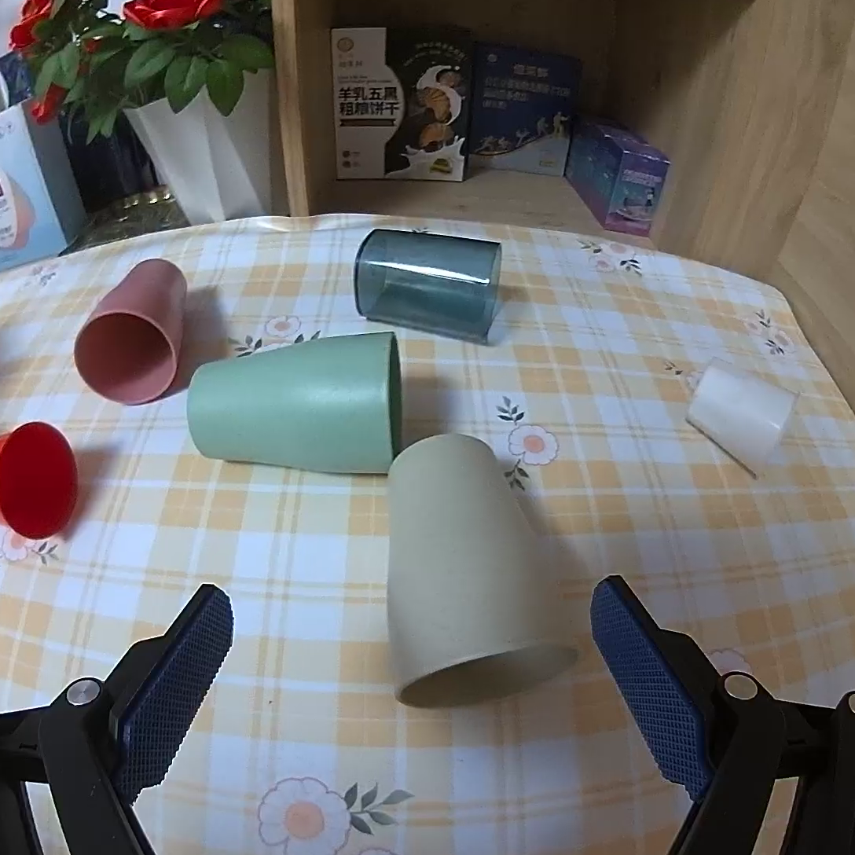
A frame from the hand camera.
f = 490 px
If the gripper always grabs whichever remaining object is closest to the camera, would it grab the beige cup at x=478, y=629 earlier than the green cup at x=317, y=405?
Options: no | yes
yes

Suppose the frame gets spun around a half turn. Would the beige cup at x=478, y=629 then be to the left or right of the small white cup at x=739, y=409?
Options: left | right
right

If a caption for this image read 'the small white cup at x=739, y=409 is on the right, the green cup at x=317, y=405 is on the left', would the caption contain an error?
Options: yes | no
no

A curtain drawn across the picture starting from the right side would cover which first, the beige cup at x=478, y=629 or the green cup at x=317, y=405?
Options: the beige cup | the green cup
the beige cup

